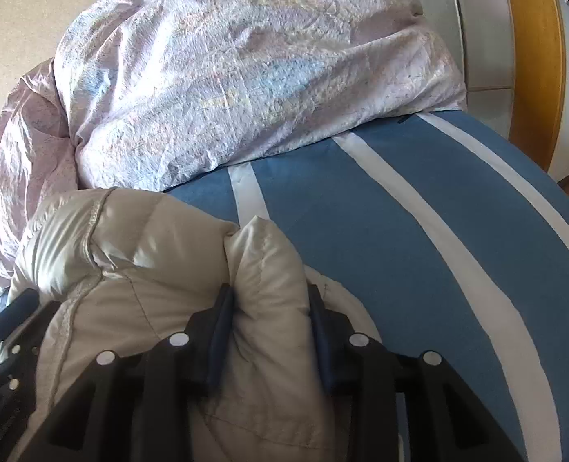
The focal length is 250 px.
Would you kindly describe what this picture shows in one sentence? A puffy beige item, which looks like a jacket, is at the black gripper fingers over a blue and white striped surface, with a crumpled pale pink patterned cloth behind it.
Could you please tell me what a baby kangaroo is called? A joey
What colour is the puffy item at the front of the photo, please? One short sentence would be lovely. The puffy item is beige.
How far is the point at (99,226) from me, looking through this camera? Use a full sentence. The point at (99,226) lies at roughly 11.1 centimetres from the camera.
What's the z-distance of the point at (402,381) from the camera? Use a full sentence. The distance from the camera to the point at (402,381) is 6.3 centimetres.
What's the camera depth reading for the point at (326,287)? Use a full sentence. Relative to the camera, the point at (326,287) sits at a depth of 12.0 centimetres.
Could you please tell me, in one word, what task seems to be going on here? Folding
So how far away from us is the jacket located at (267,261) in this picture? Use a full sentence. Looking through the camera, the jacket located at (267,261) is about 11.2 centimetres away.
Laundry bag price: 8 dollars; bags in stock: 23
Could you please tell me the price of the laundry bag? 8 dollars
